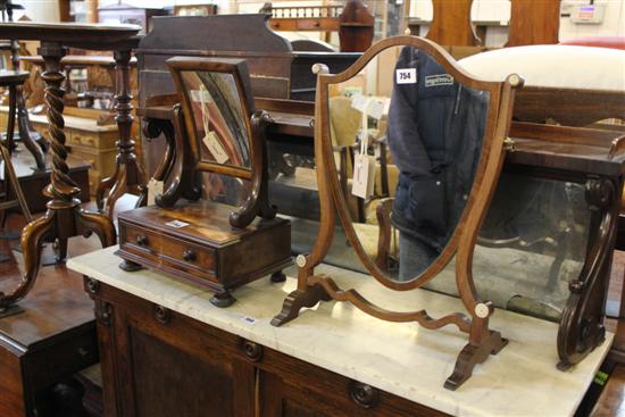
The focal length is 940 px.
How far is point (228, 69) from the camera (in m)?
1.795
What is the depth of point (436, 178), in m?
1.648
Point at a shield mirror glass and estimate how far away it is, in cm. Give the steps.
Location: (406, 156)
Edges: (403, 281), (408, 47)
Size in pixels = √((408 − 403)² + (281 − 47)²) = 234 px
Real size ≈ 42.0 cm
Distance = focal length × real size ÷ size in pixels = 940 × 42.0 ÷ 234 = 168.7 cm
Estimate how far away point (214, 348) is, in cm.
185.3
